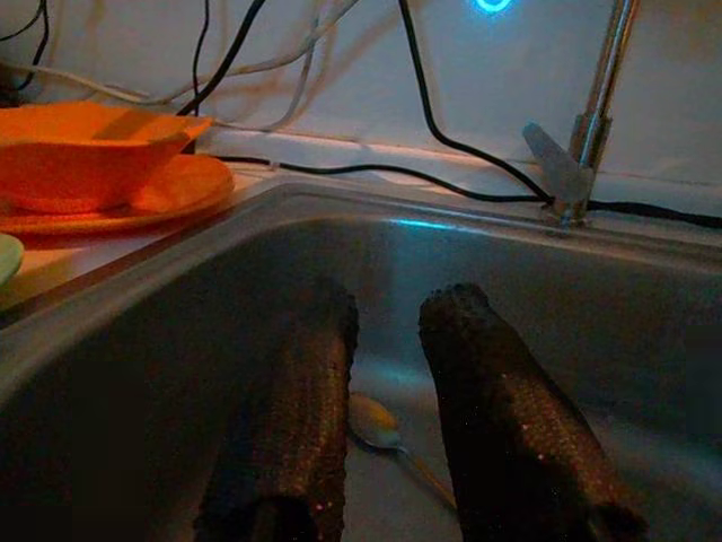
Q1. Can you tell how far the spoon at (379, 425) is from the camera?
A1. 15.9 inches

Q2. Measure how far the spoon at (379, 425) and the spot at (482, 125) are from each other.
A2. 12.1 inches

Q3. What is the distance between the camera and the spot at (482, 125)?
A3. 17.7 inches

Q4. Give me the range from the camera to the spot at (133, 146).
A4. 11.6 inches

Q5. Find the distance between the spot at (336, 70) and the camera.
A5. 18.7 inches

Q6. Hey, which is nearer the camera, the spot at (643, 282) or the spot at (68, 364)?
A6. The spot at (68, 364)

